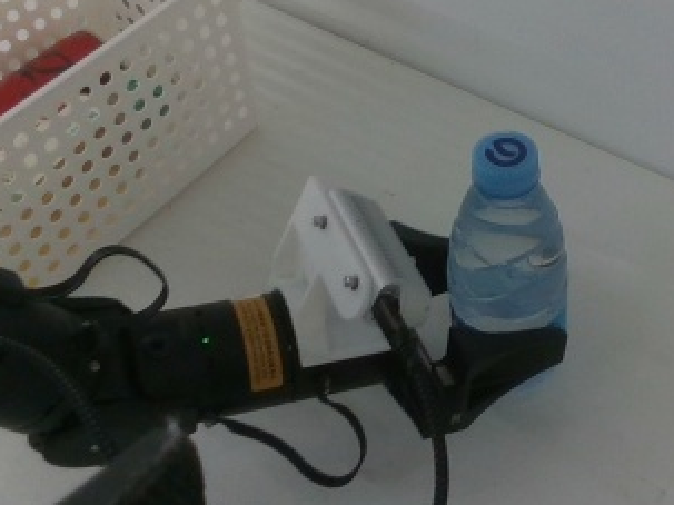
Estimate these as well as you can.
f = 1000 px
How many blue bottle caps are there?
There is one blue bottle cap.
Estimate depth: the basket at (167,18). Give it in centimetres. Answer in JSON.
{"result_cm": 60.8}
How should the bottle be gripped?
Gently around the body, keeping it upright.
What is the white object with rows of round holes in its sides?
It is a plastic basket.
